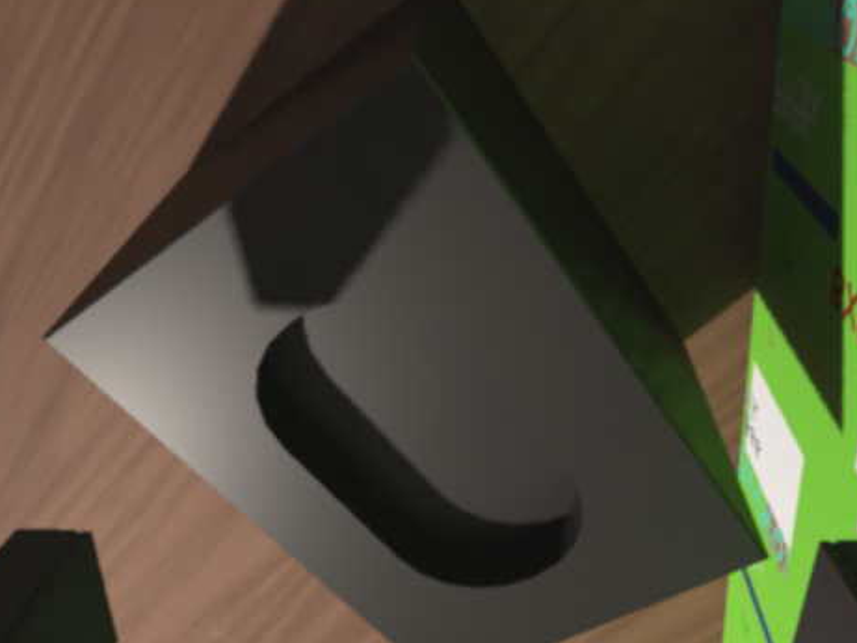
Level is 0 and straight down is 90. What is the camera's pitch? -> 59 degrees
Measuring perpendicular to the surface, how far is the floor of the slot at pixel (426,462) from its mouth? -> 7mm
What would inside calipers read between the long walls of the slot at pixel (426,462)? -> 31mm
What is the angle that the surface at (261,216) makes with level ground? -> 0 degrees
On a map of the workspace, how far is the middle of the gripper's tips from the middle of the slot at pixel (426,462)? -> 5mm
